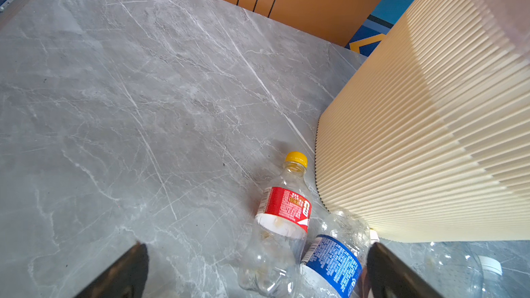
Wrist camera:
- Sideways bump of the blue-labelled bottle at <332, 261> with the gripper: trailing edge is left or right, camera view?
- Left
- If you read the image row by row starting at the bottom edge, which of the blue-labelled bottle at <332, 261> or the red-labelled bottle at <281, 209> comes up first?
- The blue-labelled bottle
